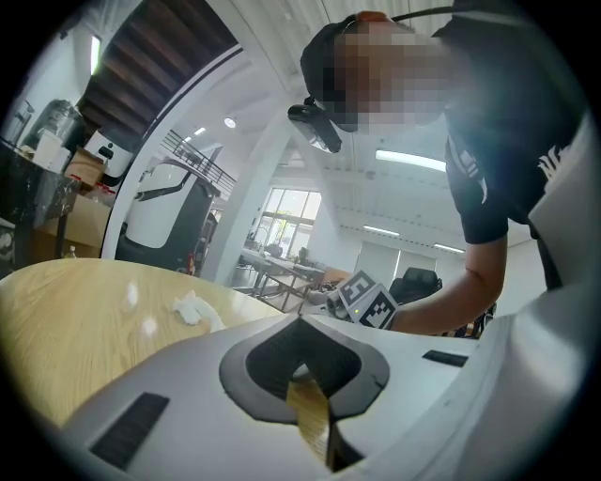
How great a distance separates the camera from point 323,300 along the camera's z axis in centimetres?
297.9

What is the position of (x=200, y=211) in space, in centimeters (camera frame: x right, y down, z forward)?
(-100.4, -29.7, 123.7)

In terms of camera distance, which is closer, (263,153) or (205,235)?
(263,153)

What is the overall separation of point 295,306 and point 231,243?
33.43 inches

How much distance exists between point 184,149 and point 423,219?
29.668 ft

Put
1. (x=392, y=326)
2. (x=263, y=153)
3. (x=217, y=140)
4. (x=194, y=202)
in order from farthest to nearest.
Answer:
1. (x=217, y=140)
2. (x=263, y=153)
3. (x=194, y=202)
4. (x=392, y=326)

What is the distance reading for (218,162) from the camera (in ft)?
18.786

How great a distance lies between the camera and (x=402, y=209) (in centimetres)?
318.5

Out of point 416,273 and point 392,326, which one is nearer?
point 392,326

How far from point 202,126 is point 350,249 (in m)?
8.449

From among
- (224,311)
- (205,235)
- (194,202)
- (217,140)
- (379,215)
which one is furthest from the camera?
(217,140)

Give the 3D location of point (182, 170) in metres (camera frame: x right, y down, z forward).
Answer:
(-1.063, -0.640, 0.982)

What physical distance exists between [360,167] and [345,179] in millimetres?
389

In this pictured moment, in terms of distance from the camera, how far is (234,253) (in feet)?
4.082

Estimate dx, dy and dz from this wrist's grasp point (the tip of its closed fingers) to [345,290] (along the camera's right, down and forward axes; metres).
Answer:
(0.064, 0.027, 0.108)

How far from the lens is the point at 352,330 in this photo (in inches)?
3.01

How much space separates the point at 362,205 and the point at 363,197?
0.449 metres

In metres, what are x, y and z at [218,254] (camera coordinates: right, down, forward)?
(-0.727, 0.112, 1.150)

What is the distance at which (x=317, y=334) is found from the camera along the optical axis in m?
0.081

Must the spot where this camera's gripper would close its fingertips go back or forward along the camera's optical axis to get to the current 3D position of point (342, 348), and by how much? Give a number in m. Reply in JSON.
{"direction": "back", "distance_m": 0.045}

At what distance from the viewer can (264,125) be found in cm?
433.9

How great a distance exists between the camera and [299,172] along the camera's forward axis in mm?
6270

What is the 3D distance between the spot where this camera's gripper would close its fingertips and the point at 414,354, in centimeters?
7.9

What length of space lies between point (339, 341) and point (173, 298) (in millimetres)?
357

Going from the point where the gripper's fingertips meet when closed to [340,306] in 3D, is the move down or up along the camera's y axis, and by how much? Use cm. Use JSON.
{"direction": "down", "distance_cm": 5.1}

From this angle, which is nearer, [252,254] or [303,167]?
[252,254]

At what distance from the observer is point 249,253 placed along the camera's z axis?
4.300 feet
